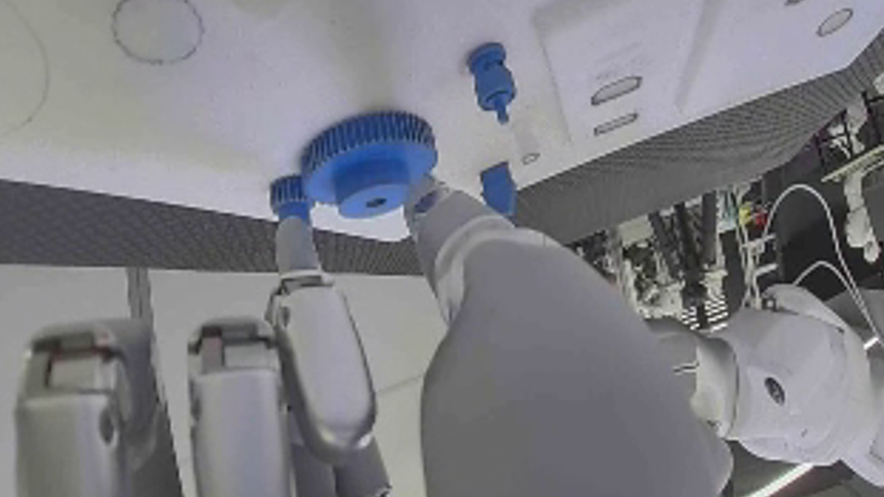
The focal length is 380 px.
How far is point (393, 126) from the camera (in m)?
0.147
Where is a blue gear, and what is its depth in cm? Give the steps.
Location: (359, 166)
Opposite edges: (305, 181), (435, 149)
Size in the image = sqrt((435 - 305)^2 + (181 - 149)^2) = 134 px
True size: about 5.6 cm
Distance from the camera = focal length * true size / size in the image = 380 * 5.6 / 134 = 15.9 cm
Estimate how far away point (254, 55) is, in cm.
9.9
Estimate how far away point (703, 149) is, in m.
0.281
